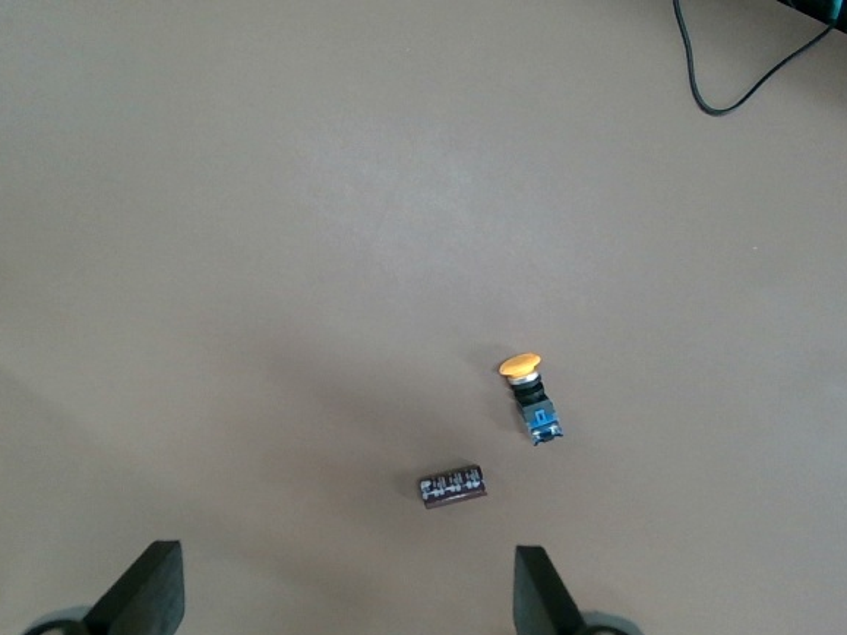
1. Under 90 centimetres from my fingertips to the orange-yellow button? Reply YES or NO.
YES
